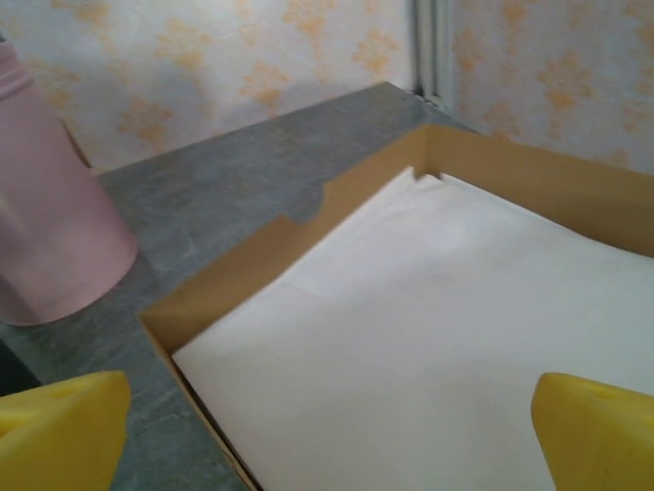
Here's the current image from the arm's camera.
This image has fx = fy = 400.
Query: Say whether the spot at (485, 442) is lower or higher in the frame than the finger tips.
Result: lower
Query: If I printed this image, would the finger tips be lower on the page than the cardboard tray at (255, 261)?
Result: yes
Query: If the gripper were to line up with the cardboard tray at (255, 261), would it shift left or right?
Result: left
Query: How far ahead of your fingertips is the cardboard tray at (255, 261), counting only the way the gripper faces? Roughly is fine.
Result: 5 in
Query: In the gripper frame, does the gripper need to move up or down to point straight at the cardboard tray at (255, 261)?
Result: down
